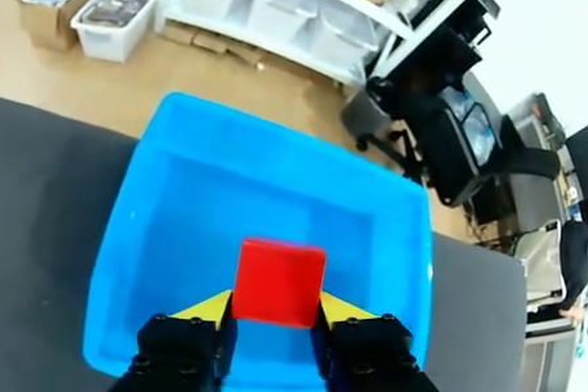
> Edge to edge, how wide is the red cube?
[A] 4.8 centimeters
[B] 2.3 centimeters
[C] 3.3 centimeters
C
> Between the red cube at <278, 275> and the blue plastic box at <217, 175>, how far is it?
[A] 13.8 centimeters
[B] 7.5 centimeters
A
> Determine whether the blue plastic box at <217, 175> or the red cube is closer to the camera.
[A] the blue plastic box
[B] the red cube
B
